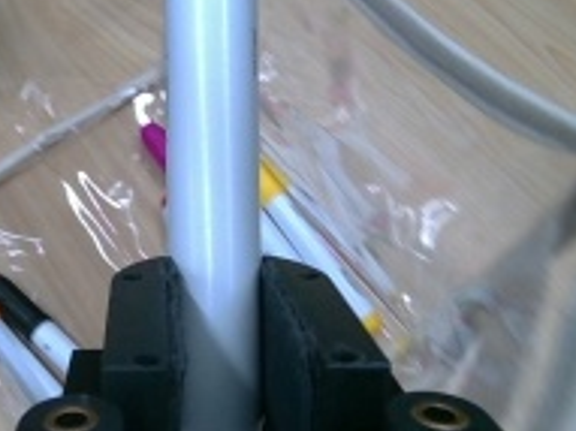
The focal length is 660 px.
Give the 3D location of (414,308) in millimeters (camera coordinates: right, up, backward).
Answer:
(64, -49, -358)

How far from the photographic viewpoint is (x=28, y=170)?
371 millimetres

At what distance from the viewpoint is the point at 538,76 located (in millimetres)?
438

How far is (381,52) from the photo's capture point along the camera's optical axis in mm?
435

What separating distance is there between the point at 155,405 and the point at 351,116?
0.350 meters

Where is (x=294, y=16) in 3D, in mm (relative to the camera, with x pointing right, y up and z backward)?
(2, 128, -443)

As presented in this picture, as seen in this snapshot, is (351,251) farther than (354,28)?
No

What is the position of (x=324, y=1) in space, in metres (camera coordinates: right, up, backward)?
(0.021, 0.139, -0.451)

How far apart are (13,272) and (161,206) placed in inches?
3.57

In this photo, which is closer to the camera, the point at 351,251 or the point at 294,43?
the point at 351,251

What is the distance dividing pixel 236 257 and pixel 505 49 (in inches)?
14.83

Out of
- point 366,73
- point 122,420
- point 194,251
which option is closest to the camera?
point 122,420

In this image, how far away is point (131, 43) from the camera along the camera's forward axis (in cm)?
42.1

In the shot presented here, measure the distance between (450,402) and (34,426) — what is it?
0.047 meters

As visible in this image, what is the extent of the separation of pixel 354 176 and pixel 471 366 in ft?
0.395

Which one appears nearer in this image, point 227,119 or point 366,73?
point 227,119

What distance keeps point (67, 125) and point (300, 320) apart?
12.94 inches

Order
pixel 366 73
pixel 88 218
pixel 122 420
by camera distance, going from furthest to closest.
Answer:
pixel 366 73 → pixel 88 218 → pixel 122 420

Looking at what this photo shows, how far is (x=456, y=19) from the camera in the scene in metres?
0.453

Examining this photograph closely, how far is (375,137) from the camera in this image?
0.405 m

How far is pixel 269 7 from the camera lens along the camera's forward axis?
44.5 centimetres

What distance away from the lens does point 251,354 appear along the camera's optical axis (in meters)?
0.108

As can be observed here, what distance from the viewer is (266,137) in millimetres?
398
